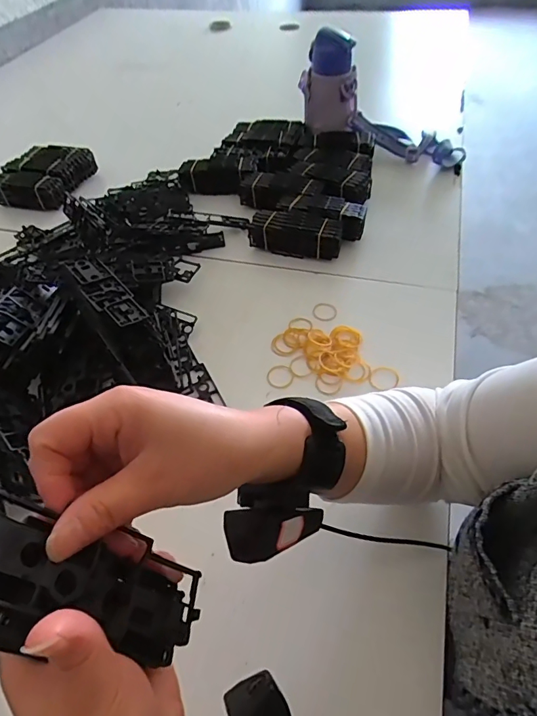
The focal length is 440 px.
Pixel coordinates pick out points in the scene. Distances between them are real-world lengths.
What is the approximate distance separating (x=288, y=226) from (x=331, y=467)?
42.5 centimetres

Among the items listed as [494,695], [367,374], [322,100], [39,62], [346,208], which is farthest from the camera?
[39,62]

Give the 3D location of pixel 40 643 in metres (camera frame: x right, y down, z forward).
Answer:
(-0.076, 0.095, 0.148)

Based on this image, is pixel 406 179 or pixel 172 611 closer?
pixel 172 611

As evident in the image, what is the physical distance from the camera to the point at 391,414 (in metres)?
0.318

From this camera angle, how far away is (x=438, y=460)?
32.6cm

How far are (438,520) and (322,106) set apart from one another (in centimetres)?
71.7

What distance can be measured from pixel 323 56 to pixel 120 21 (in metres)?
0.850

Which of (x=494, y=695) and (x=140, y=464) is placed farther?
(x=494, y=695)

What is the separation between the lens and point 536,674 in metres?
0.223

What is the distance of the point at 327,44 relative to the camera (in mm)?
761

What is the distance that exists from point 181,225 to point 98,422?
0.498 meters

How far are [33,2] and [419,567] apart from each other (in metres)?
1.789

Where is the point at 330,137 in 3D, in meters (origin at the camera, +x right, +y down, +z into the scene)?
(0.109, -0.388, 0.780)

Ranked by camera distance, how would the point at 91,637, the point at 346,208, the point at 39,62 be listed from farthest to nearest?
the point at 39,62 > the point at 346,208 > the point at 91,637

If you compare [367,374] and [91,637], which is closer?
[91,637]

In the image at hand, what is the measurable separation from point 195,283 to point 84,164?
39.7 cm

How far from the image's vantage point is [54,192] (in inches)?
28.29

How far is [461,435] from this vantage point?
0.306 meters

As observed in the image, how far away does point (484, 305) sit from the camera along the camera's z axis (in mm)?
1646

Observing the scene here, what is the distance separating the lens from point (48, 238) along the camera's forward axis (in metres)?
0.654

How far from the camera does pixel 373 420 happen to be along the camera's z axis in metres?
0.303

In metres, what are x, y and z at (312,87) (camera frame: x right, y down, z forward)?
(0.077, -0.468, 0.768)
